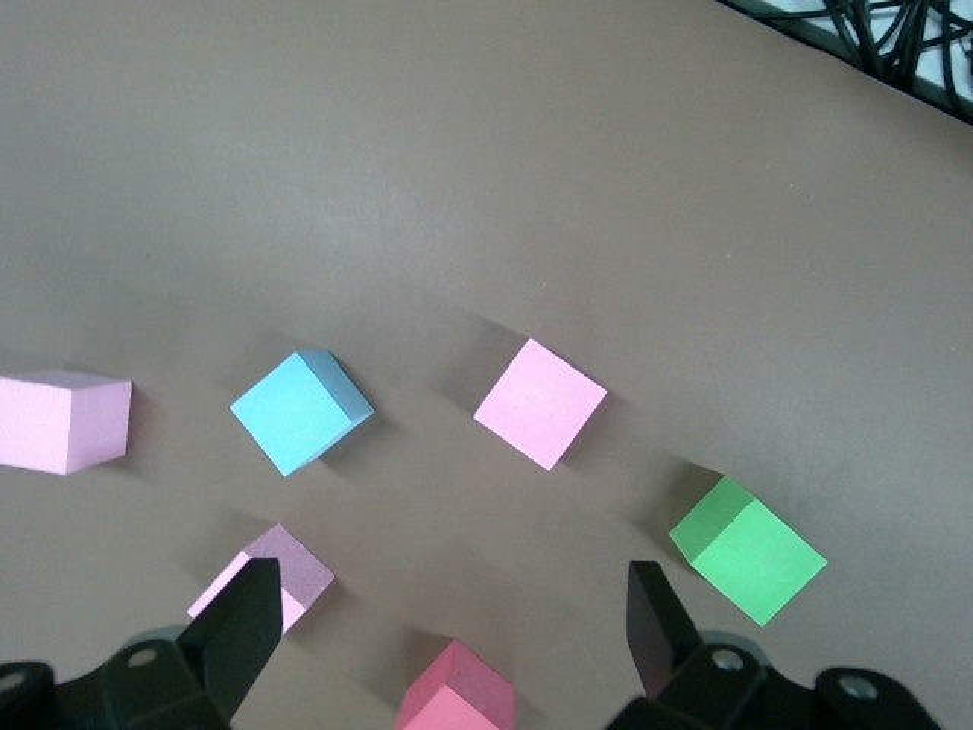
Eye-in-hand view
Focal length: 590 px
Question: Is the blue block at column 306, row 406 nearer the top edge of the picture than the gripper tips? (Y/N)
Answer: Y

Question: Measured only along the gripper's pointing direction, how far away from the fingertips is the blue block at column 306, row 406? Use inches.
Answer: 8.7 inches

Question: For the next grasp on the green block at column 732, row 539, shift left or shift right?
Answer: right

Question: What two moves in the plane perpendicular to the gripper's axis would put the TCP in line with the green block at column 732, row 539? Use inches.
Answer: 6.4 inches to the right / 2.5 inches down

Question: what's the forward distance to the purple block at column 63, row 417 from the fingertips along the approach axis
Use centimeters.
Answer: 23.4 centimeters

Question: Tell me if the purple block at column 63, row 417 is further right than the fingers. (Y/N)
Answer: N

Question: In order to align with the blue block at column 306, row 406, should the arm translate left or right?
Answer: left

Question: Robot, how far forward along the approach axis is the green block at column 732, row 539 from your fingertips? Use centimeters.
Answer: 20.4 centimeters

